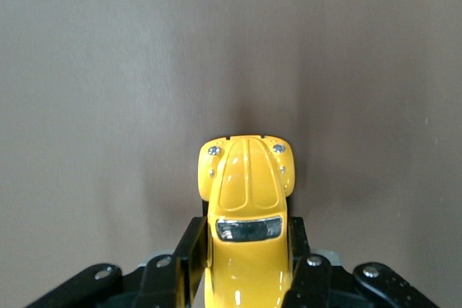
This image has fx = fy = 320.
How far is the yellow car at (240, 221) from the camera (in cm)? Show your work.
True size ≈ 3.5 cm
Endpoints: (208, 221), (286, 221)
Size in the image = 286 − 208 = 78 px
Distance = focal length × true size ÷ size in the image = 320 × 3.5 ÷ 78 = 14.4 cm
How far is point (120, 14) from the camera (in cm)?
15.5
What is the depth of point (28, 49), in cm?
15.3
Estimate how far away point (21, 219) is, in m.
0.162
